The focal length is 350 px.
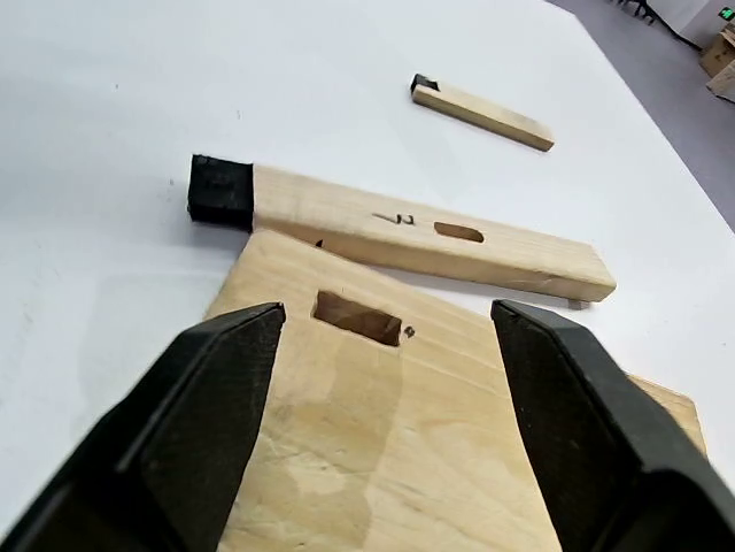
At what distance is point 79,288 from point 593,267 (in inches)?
10.32

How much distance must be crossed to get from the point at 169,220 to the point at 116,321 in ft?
0.170

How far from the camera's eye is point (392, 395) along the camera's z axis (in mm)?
127

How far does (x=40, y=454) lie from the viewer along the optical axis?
10.6cm

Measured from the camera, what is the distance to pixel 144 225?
15.3 centimetres

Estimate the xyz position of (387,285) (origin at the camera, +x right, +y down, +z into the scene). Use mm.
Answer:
(3, -3, 135)

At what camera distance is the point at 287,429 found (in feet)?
0.363

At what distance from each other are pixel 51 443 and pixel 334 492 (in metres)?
0.091

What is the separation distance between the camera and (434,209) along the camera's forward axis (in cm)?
19.4

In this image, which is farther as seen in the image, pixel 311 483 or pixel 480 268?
pixel 480 268

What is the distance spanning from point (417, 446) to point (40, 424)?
122mm

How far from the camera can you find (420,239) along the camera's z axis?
176 millimetres

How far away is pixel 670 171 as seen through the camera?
1.300ft

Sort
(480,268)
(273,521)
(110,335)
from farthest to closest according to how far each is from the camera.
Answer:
(480,268), (110,335), (273,521)

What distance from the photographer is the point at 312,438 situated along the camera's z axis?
0.364 ft

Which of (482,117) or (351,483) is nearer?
(351,483)

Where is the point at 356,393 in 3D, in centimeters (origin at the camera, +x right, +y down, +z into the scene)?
(-0.8, 3.6, 12.3)

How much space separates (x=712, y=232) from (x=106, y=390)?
50.8cm

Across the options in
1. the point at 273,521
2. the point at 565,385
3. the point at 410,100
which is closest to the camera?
the point at 565,385

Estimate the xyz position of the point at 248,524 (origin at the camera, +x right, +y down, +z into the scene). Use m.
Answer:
(-0.035, 0.062, 0.094)

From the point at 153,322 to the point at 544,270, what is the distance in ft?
0.644

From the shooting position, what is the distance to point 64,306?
5.03 inches

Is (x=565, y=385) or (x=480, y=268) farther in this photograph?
(x=480, y=268)
